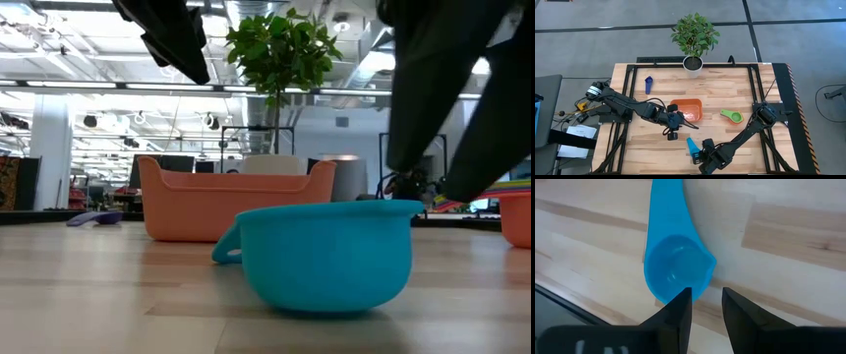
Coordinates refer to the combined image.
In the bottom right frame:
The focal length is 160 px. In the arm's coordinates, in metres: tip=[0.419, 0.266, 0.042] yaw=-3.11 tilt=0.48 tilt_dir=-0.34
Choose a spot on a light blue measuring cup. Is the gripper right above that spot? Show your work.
Light blue measuring cup: at (673, 266)
Spot straight below the gripper: (723, 281)
Error right in the picture ~ -0.047 m
Error up in the picture ~ 0.011 m
Picture right, in the arm's axes = (cos(yaw), sin(yaw)) = (cos(-3.11), sin(-3.11)) = (-1.000, -0.032)
Picture up, in the arm's axes = (-sin(yaw), cos(yaw)) = (0.032, -1.000)
Move = error right * picture right + error up * picture up = -0.047 * (-1.000, -0.032) + 0.011 * (0.032, -1.000) = (0.047, -0.009) m
New position = tip + move = (0.419, 0.266) + (0.047, -0.009) = (0.466, 0.257) m
Distance to move = sqrt(0.047**2 + (-0.009)**2) = 0.048 m
Lined up (within 0.02 m)? 0.048 >= 0.02, so no
